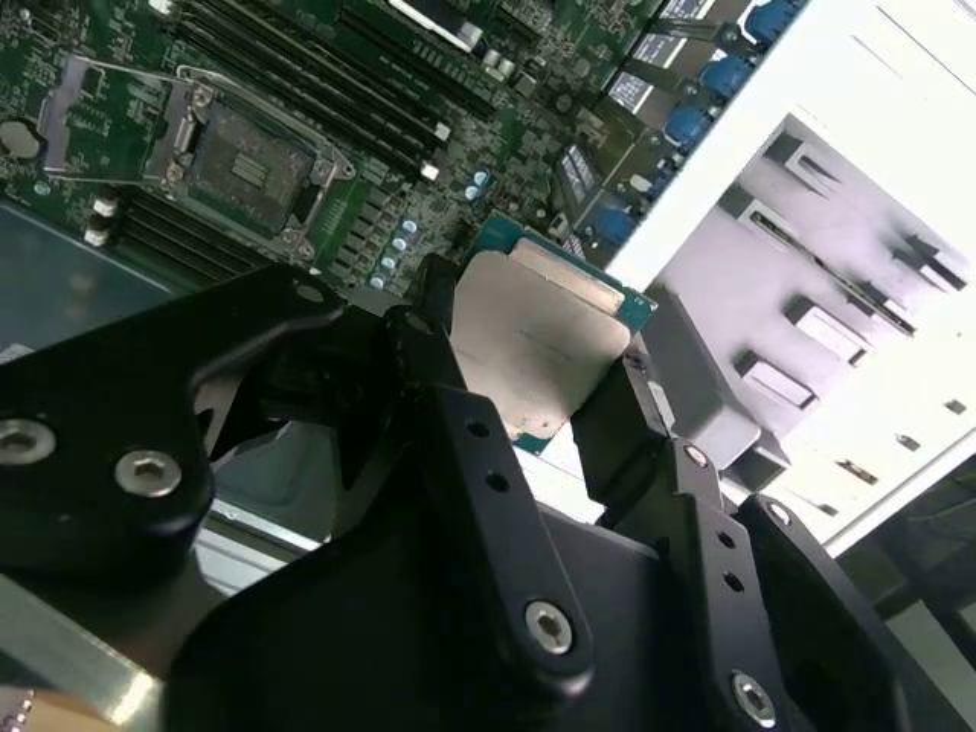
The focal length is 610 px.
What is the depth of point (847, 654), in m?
0.089
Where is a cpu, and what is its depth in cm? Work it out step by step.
Location: (536, 342)
Opposite edges: (459, 279), (598, 383)
Size in the image = √((598 − 459)² + (383 − 279)²) = 174 px
Physical size ≈ 4.3 cm
Depth = focal length × physical size ÷ size in the image = 610 × 4.3 ÷ 174 = 15.1 cm
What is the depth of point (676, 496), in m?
0.103
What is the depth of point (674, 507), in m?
0.101
